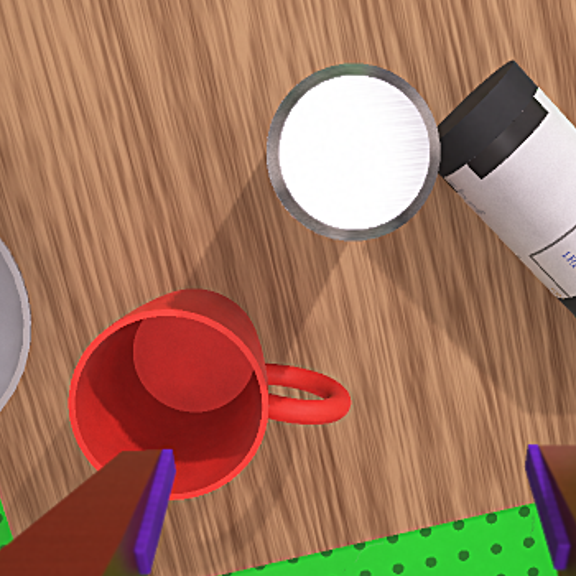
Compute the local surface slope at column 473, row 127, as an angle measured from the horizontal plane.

~19 deg.

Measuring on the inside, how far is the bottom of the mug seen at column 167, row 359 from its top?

~9 cm.

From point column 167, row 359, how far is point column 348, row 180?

~17 cm.

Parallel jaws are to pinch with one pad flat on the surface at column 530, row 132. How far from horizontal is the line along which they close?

~76 deg.

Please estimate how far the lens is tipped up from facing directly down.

~8 deg.

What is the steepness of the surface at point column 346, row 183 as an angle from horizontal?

~0 deg.

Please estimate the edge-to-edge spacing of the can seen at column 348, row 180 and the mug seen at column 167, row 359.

~5 cm.

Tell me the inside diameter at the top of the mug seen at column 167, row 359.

~7 cm.

